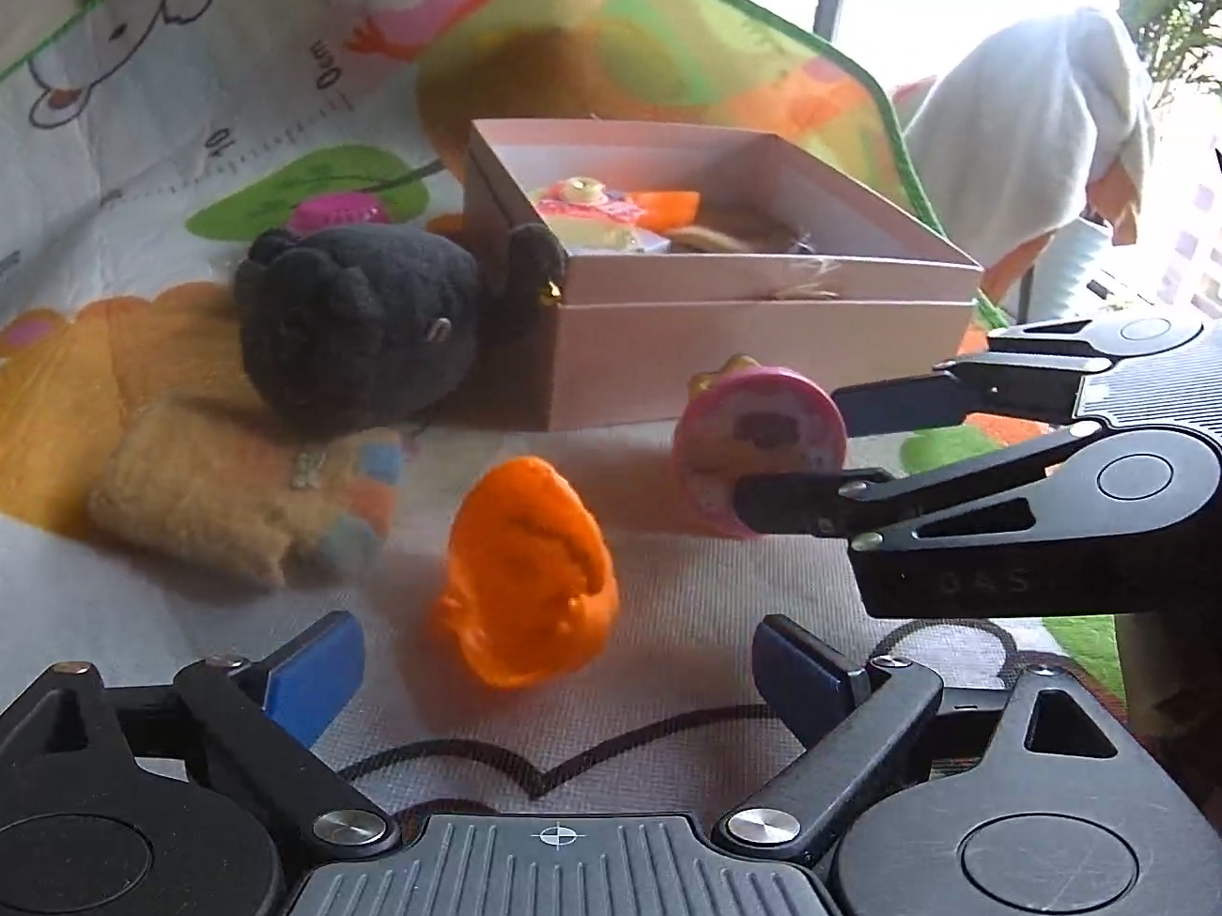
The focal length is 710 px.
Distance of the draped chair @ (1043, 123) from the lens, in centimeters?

85.8 centimeters.

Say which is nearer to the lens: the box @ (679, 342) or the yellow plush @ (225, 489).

The yellow plush.

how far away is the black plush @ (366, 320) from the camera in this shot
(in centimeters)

19.6 centimeters.

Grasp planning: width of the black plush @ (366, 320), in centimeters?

6.3 centimeters.

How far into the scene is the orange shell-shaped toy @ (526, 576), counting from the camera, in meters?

0.145 meters.

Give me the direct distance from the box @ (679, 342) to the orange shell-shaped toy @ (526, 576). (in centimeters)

12.6 centimeters.

